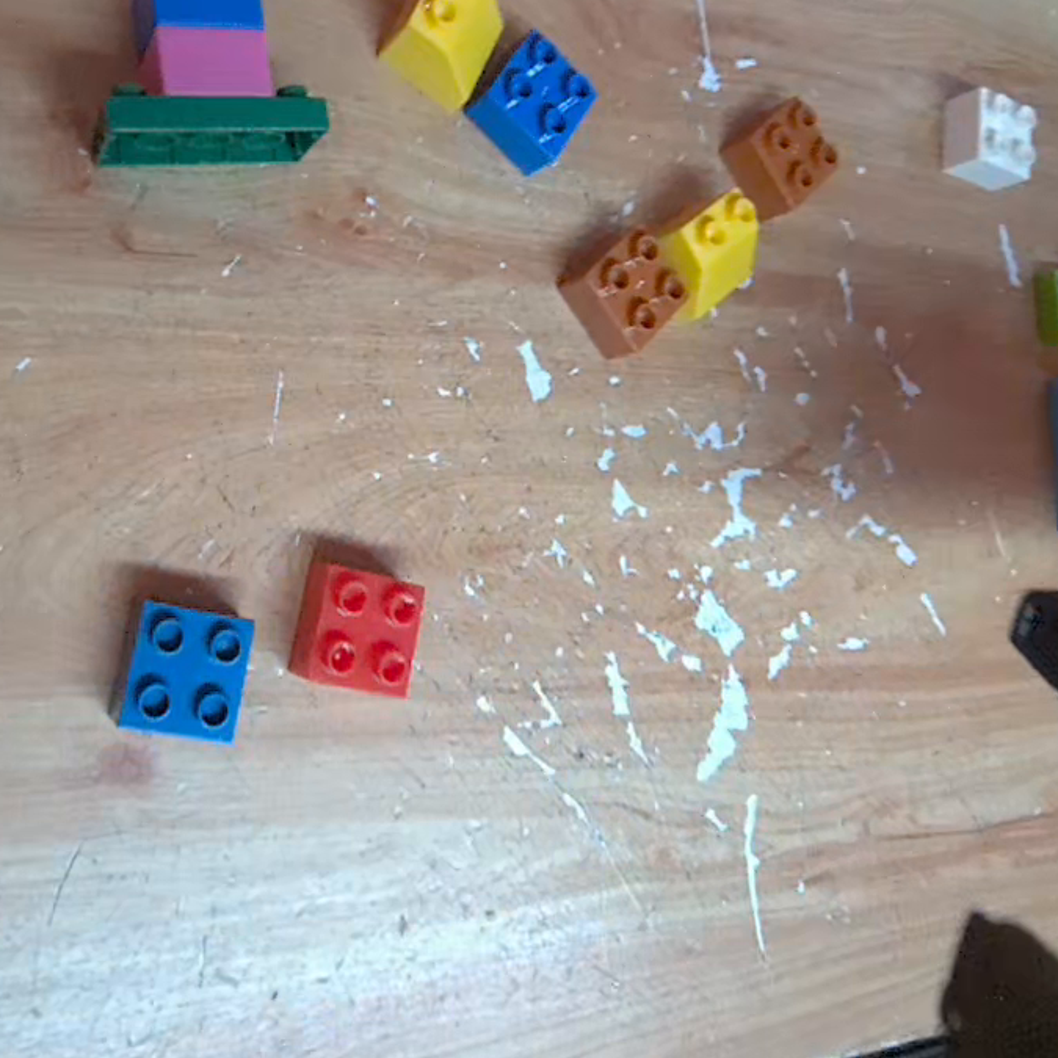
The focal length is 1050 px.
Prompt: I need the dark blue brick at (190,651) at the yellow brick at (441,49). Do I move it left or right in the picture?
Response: right

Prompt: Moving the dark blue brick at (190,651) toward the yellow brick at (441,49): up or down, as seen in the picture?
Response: up

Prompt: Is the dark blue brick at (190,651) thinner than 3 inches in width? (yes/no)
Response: yes

